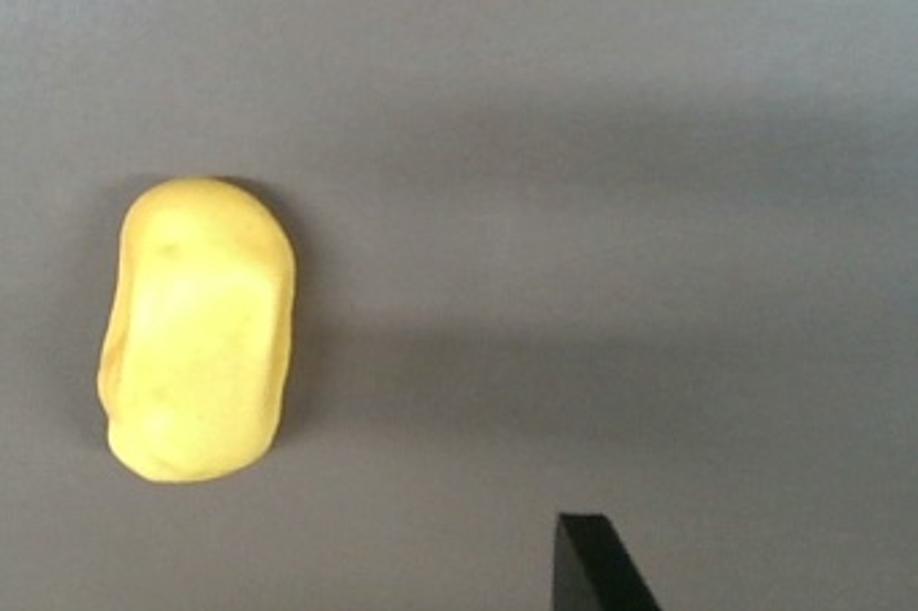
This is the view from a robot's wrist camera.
The width across the potato works out to 5.1 centimeters.
Measured end to end, the potato is approximately 8.4 centimeters.
